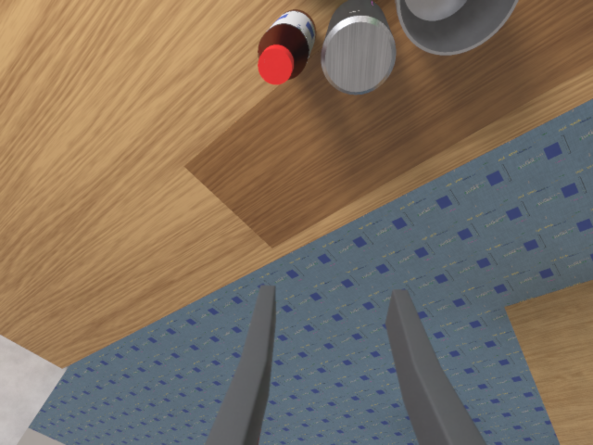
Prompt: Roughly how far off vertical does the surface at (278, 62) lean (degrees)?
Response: 90 deg

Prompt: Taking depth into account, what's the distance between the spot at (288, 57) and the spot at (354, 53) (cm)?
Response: 6 centimeters

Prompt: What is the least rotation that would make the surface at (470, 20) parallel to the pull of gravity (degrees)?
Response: 9 deg

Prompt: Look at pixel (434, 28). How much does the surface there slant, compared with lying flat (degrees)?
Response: 78 deg

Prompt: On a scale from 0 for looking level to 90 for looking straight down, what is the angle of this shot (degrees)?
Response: 51 deg

